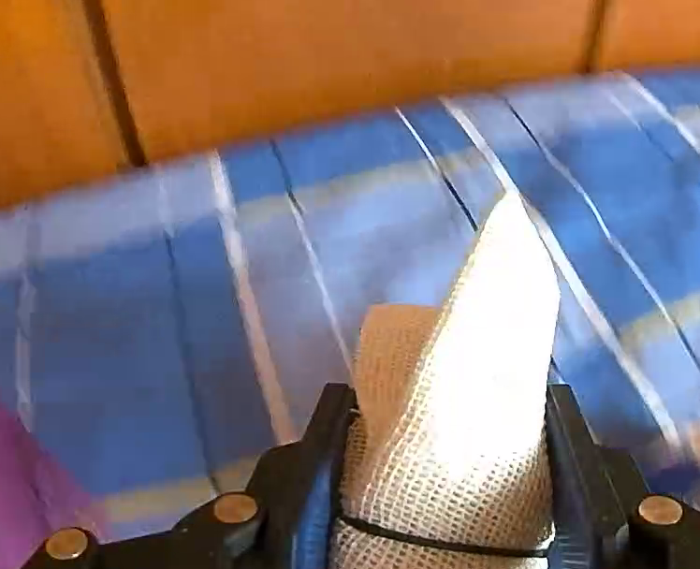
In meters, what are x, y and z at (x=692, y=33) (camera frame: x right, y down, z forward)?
(0.319, -0.239, 0.436)

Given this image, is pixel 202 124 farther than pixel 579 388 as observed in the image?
Yes

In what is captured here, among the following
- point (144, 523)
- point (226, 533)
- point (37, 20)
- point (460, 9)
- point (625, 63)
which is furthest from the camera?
point (625, 63)

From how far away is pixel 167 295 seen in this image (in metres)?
0.327

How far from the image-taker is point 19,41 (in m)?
0.282

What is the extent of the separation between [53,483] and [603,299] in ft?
1.069

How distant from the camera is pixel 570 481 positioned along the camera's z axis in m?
0.086

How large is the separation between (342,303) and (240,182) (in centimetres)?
12.2

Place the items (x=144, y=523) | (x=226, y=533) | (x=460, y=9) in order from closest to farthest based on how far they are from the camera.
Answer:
1. (x=226, y=533)
2. (x=144, y=523)
3. (x=460, y=9)

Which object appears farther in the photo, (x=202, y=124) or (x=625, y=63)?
(x=625, y=63)

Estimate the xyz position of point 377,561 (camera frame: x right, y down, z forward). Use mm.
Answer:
(3, 49, 93)

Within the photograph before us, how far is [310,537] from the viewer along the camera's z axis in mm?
82

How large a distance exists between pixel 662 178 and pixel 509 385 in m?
0.362

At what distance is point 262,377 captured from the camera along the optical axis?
0.968ft

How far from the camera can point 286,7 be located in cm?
32.8

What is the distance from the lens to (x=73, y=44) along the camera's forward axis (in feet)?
0.978

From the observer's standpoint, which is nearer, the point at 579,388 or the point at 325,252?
the point at 579,388

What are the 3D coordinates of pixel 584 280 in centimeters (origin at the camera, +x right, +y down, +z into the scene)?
(14.2, -0.2, 33.0)

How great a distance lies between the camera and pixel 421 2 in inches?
13.84

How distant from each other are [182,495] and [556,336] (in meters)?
0.216

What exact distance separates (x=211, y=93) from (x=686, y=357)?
342mm

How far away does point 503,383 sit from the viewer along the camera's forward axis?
0.347ft

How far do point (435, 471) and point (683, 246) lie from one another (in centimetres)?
33.1
